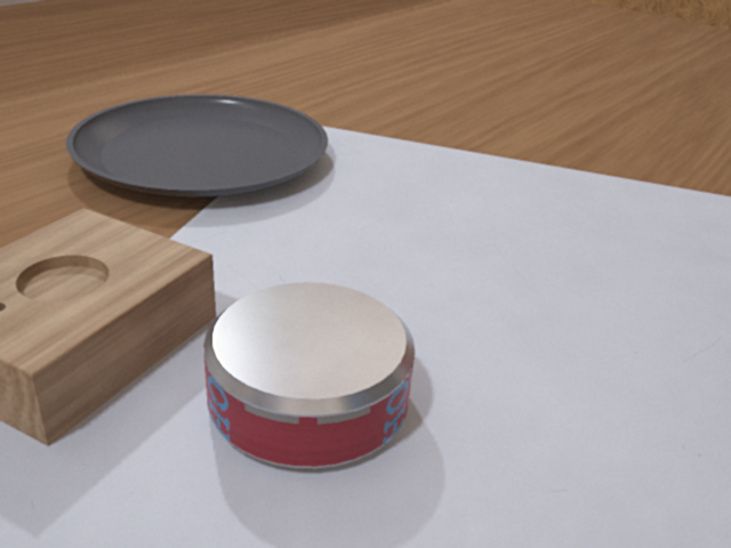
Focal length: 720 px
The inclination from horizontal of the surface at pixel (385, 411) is 90°.
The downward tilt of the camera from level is 32°.
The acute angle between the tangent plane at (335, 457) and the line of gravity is 0°.
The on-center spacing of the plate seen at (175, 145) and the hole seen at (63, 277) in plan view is 22.2 cm.
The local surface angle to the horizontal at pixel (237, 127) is 0°.
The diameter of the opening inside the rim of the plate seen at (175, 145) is 17.1 cm.
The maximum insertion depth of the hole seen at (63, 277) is 0.6 cm.
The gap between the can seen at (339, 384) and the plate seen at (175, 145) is 13.6 cm.
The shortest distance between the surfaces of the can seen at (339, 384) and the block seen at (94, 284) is 2.8 cm.
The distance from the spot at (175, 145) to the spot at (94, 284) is 22.6 cm.
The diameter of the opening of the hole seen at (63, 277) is 3.8 cm.
